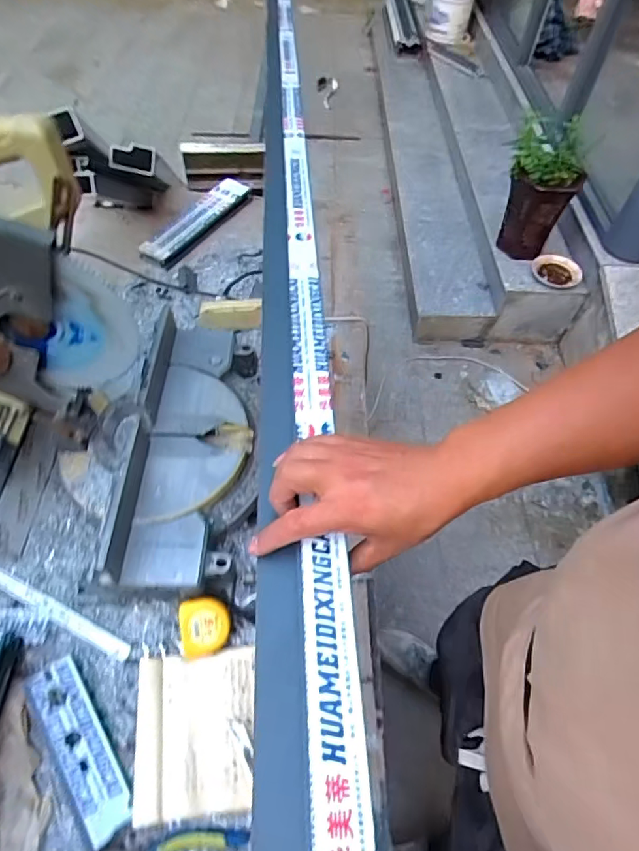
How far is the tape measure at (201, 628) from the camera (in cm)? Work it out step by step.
Opposite edges: (203, 596), (203, 658)
Actual span ≈ 8.4 cm
Apparent span = 658 − 596 = 62 px
Focal length ≈ 500 px
Depth = focal length × actual span / apparent span = 500 × 8.4 / 62 = 67.7 cm
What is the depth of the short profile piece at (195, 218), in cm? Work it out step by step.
Opposite edges: (150, 260), (246, 185)
Actual span ≈ 29.4 cm
Apparent span = √((246 − 150)² + (260 − 185)²) = 122 px
Depth = focal length × actual span / apparent span = 500 × 29.4 / 122 = 120.5 cm
